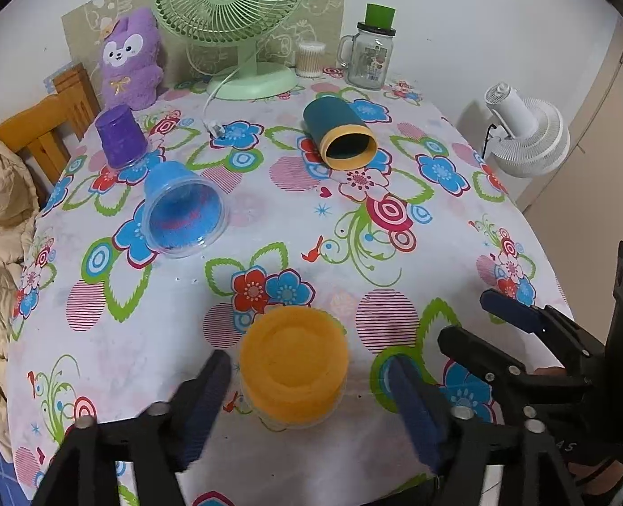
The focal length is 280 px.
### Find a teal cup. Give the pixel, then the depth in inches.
(340, 132), 11 in

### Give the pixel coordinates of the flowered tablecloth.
(349, 247)

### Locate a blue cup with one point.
(181, 216)

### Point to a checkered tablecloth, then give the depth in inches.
checkered tablecloth not found

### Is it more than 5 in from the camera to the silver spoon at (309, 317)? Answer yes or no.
not in the image

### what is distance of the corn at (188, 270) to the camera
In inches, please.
no corn in this image

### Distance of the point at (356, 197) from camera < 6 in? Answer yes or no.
no

